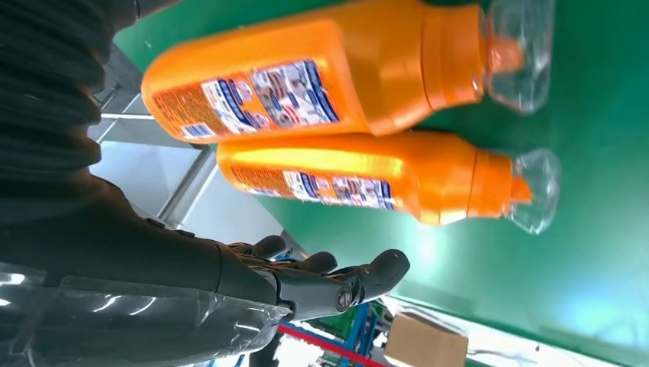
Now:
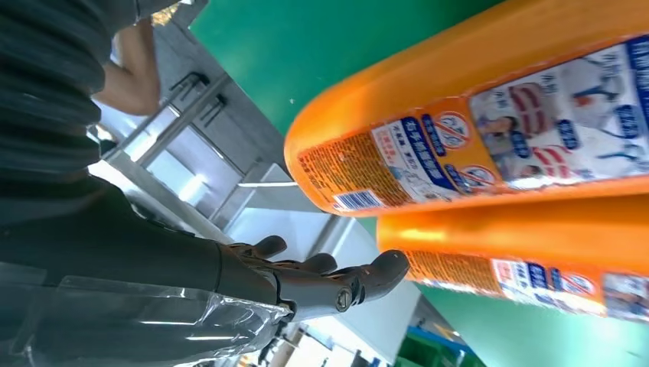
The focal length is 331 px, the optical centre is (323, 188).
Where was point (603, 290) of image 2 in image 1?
[332, 186]
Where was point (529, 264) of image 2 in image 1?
[301, 174]
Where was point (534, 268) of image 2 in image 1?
[303, 176]
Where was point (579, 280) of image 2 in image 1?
[323, 181]
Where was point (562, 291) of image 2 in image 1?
[318, 189]
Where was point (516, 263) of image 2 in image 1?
[295, 173]
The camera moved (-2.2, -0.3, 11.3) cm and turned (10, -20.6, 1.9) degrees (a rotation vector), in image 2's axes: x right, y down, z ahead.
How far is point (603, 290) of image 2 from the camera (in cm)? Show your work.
Match in image 1: (332, 186)
Lens distortion: small
Corrected for the turn = (332, 186) rotated by (-10, 20.6, -1.9) degrees = (460, 245)
Disparity in x = 460 − 603 = -143 px
Pixels from centre = 460 − 323 = 137 px
Depth = (focal length × move right − pixels from centre × move ahead) ÷ disparity = (331 × (-2.2) − 137 × 11.3) ÷ (-143) = (-728.2 − 1548.1) ÷ (-143) = -2276.3 ÷ (-143) = 15.9 cm
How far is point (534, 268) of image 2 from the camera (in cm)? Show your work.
Match in image 1: (303, 176)
Lens distortion: small
Corrected for the turn = (303, 176) rotated by (-10, 20.6, -1.9) degrees = (426, 234)
Disparity in x = 426 − 534 = -108 px
Pixels from centre = 426 − 323 = 103 px
Depth = (focal length × move right − pixels from centre × move ahead) ÷ disparity = (331 × (-2.2) − 103 × 11.3) ÷ (-108) = (-728.2 − 1163.9) ÷ (-108) = -1892.1 ÷ (-108) = 17.5 cm
